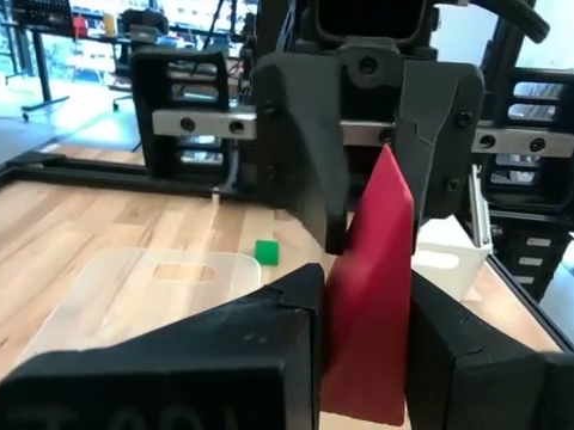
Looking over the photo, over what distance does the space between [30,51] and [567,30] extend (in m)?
5.000

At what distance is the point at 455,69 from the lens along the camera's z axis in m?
0.133

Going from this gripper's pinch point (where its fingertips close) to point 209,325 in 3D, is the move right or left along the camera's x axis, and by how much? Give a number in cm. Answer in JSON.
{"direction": "left", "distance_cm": 3.1}

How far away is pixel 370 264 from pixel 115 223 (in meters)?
0.530

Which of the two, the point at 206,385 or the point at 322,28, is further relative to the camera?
the point at 322,28

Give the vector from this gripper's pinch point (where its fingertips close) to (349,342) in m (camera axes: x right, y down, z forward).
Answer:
(-0.005, 0.008, -0.024)

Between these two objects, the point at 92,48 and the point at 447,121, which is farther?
the point at 92,48

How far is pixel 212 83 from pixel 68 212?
0.487 m

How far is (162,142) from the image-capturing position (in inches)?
6.65

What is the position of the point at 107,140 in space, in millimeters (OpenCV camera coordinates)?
(-1378, -576, 3097)

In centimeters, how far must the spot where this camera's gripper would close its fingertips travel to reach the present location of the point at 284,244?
43.7

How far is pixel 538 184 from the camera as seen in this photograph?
0.538 feet

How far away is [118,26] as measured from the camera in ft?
11.027

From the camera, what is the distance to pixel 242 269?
0.479 metres

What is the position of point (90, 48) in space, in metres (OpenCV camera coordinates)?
(-1.794, -1.530, 3.693)

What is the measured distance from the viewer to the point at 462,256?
0.416 m

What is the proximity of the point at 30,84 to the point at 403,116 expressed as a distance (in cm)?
480.4

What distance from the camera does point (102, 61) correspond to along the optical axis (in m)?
3.772

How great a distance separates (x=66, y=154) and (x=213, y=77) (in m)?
0.654

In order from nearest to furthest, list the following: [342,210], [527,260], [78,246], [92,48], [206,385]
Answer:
[206,385]
[342,210]
[78,246]
[527,260]
[92,48]

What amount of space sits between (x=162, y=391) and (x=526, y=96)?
0.568 feet

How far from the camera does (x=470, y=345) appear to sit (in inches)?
2.40

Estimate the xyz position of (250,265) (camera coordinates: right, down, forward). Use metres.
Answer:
(-0.044, 0.063, 0.488)

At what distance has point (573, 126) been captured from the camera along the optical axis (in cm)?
15.2

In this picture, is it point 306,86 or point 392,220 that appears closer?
point 392,220

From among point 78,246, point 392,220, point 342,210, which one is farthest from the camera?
point 78,246

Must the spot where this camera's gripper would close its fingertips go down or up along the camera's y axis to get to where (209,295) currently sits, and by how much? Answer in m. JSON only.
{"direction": "down", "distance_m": 0.068}
